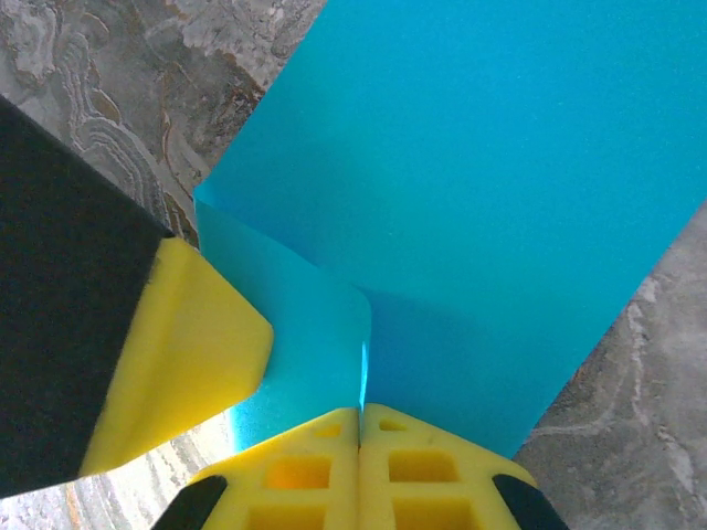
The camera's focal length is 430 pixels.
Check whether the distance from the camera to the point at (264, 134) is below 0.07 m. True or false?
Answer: false
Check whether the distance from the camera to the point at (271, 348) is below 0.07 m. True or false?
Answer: false
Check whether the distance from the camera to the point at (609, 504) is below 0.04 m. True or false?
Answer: false
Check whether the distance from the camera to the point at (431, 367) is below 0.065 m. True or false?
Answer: false
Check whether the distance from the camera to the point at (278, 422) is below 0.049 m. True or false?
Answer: false
